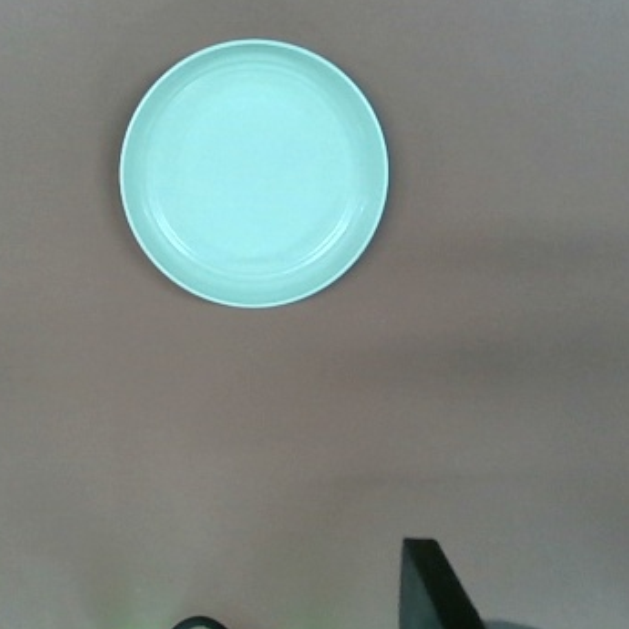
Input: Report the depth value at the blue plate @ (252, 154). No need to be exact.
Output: 54 cm
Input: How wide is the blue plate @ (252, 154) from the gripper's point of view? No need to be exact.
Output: 20 cm
